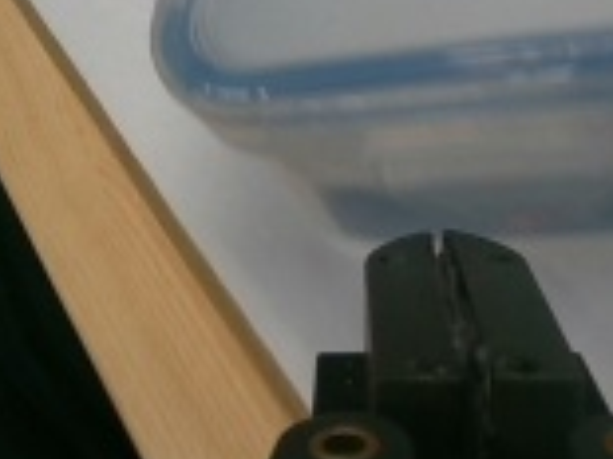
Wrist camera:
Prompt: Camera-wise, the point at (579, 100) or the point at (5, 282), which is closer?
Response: point at (579, 100)

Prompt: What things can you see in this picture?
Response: A clear plastic container, a white surface, a wooden edge and a black gripper.

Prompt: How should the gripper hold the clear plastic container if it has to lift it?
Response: Gently but firmly, keeping it level.

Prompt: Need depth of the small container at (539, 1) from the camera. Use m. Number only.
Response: 0.098

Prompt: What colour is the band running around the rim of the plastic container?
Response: Blue.

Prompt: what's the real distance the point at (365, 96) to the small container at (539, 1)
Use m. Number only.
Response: 0.023

